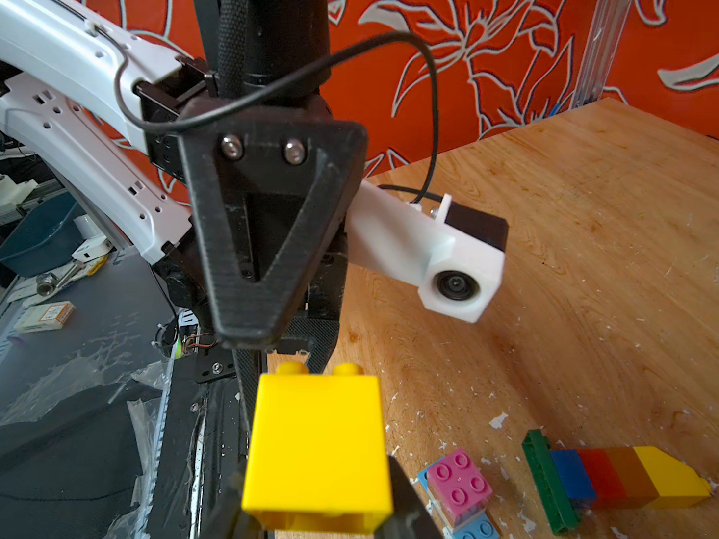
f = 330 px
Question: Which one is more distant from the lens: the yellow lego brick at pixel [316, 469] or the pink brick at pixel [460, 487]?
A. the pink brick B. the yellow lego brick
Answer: A

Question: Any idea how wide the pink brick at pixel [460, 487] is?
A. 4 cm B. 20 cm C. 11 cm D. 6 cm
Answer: A

